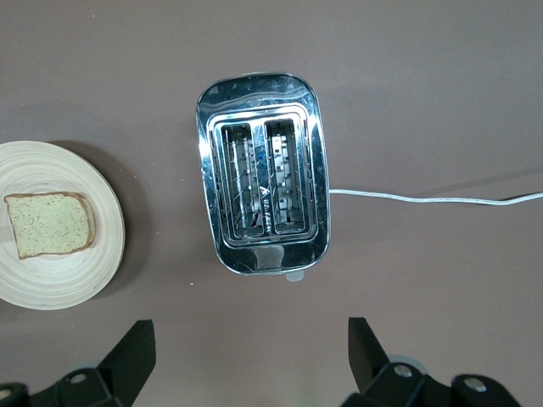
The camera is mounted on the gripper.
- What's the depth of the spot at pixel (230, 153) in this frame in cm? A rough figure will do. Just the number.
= 41
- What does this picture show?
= It shows a view from above of a chrome toaster and a plate of bread on a plain surface, with black gripper fingers at the bottom edge.
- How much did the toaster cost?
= The photo doesn't show its price, so I can't tell.
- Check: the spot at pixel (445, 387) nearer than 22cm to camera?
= Yep
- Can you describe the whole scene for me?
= A shiny metal toaster with two slots sits on a plain greyish-brown surface, with a pale cord running off to the right. To its left is a round, light-coloured plate holding bread, partly cut off by the edge of the photo. Two black gripper fingers reach in from the bottom.
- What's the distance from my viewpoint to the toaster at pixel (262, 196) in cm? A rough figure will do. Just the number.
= 41
